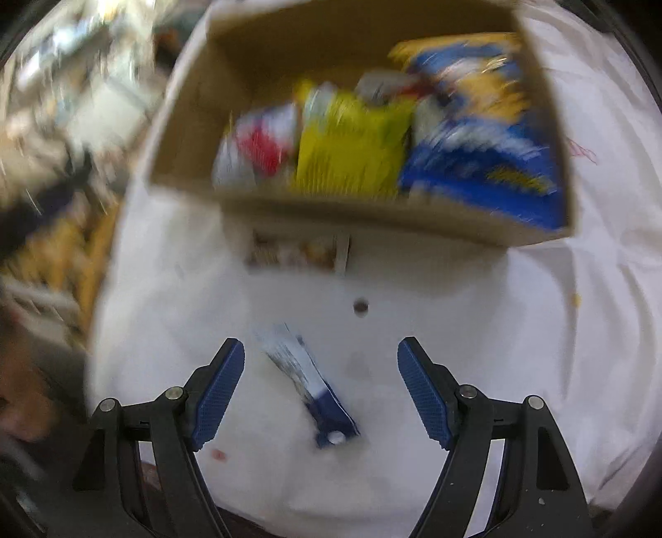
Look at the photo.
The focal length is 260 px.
Which is the more faraway one, the surface at <515, 234> or the surface at <250, 466>?
Answer: The surface at <250, 466>
What is the depth value of the surface at <373, 169>? A rough figure will do.
Answer: Approximately 5 in
What's the range from the camera to the surface at <394, 443>? A rough figure will do.
Answer: Approximately 5 in
Estimate depth: the surface at <431, 356>. A rough figure will do.
Answer: Approximately 6 in
Report the depth value at the surface at <495, 363>. A rough figure will do.
Answer: Approximately 5 in
